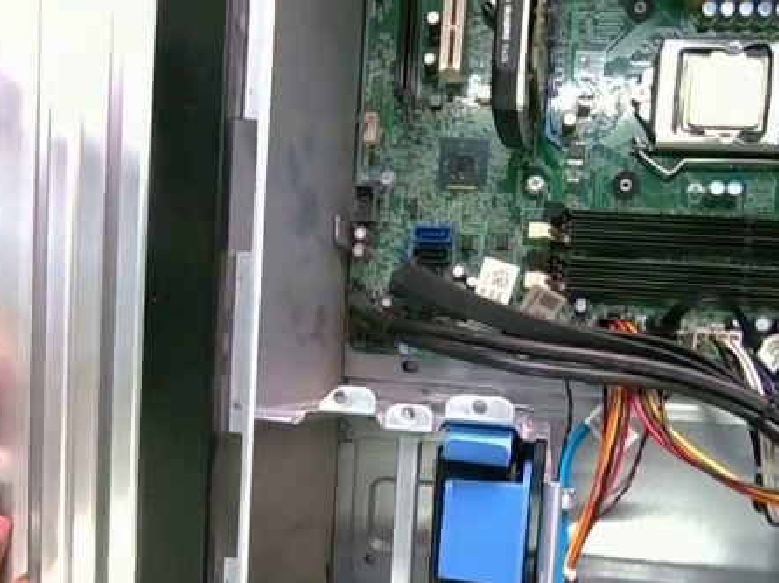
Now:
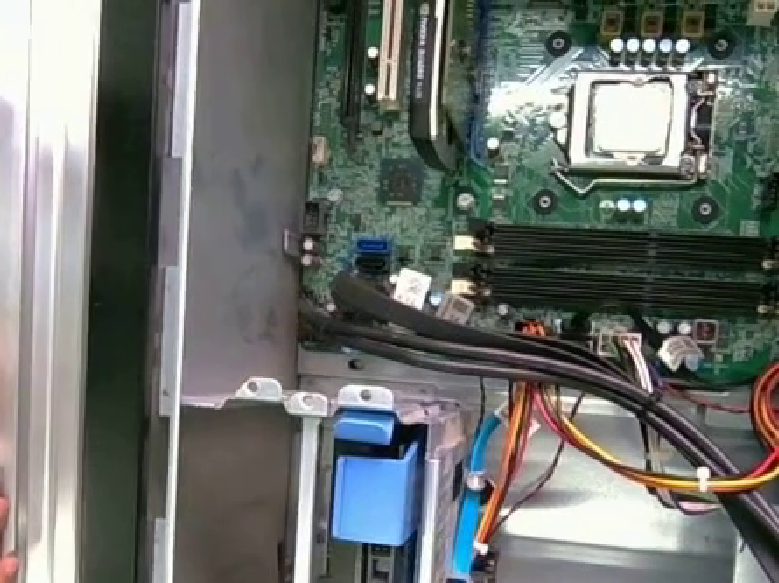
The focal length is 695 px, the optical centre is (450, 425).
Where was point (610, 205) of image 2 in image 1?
[698, 189]
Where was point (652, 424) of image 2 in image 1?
[768, 434]
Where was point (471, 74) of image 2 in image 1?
[550, 40]
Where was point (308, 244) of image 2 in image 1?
[361, 232]
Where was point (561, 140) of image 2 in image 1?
[644, 116]
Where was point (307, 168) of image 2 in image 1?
[355, 149]
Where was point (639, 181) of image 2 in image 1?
[733, 161]
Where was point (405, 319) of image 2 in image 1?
[488, 316]
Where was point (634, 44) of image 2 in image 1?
[729, 7]
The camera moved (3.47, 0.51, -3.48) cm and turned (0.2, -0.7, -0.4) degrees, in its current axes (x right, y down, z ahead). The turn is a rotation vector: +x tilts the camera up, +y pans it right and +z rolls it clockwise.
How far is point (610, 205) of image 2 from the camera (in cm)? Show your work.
Same point in image 1: (698, 189)
Lens distortion: small
Corrected for the turn = (698, 189) rotated by (-0.2, 0.7, 0.4) degrees = (709, 192)
Disparity in x = 709 - 610 = 99 px
Pixels from centre = 709 - 450 = 259 px
Depth = (focal length * move right - pixels from centre * move ahead) / disparity = (695 * 3.47 - 259 * (-3.48)) / 99 = (2411.65 - (-901.32)) / 99 = 3312.97 / 99 = 33.5 cm
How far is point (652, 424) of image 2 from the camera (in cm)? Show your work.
Same point in image 1: (768, 434)
Lens distortion: small
Corrected for the turn = (768, 434) rotated by (-0.2, 0.7, 0.4) degrees = (778, 439)
Disparity in x = 778 - 652 = 126 px
Pixels from centre = 778 - 450 = 328 px
Depth = (focal length * move right - pixels from centre * move ahead) / disparity = (695 * 3.47 - 328 * (-3.48)) / 126 = (2411.65 - (-1141.44)) / 126 = 3553.09 / 126 = 28.2 cm
